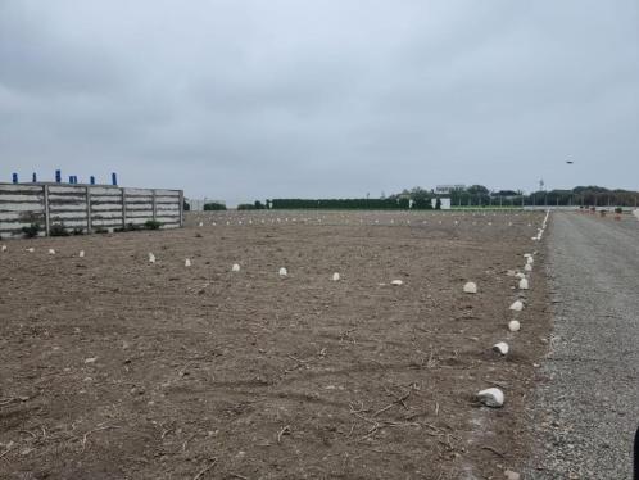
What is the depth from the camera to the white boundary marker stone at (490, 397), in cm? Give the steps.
Opposite edges: (476, 397), (504, 397)
True size across the line of sight ≈ 19.7 cm
Apparent size = 504 − 476 = 28 px
Focal length ≈ 480 px
Distance = focal length × true size / apparent size = 480 × 19.7 / 28 = 337.7 cm
